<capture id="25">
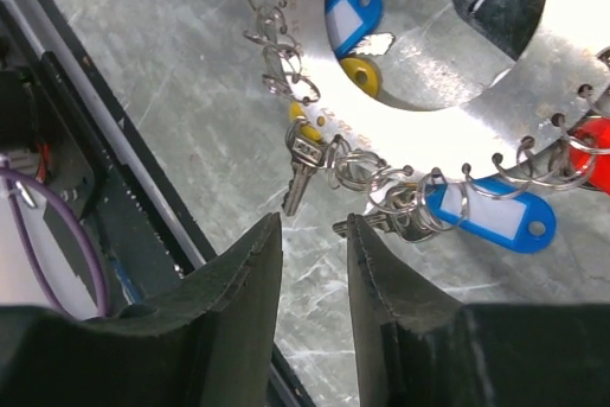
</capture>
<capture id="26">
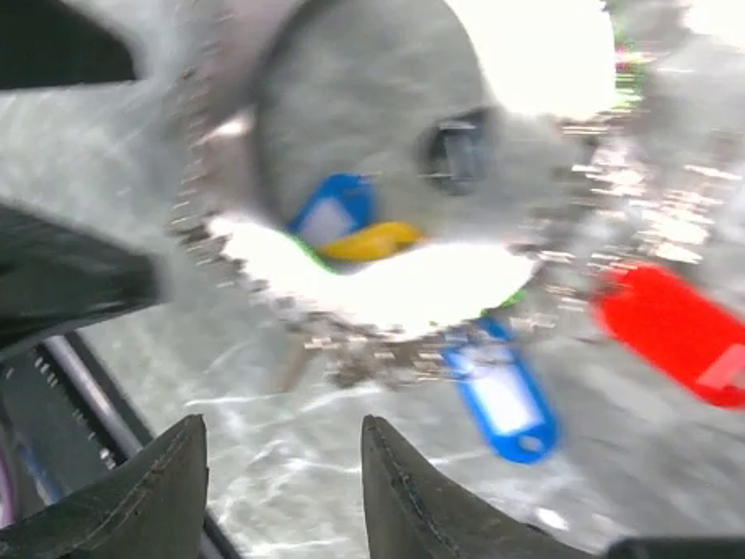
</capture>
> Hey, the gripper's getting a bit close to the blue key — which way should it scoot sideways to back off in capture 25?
left
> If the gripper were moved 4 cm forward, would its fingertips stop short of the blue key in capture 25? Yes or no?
yes
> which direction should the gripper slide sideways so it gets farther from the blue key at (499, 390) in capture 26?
left
